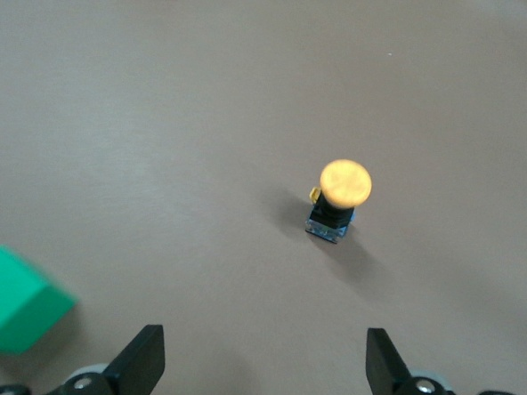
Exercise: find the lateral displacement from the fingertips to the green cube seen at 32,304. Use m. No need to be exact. left 0.15 metres
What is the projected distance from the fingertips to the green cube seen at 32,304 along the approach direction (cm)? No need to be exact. 5 centimetres
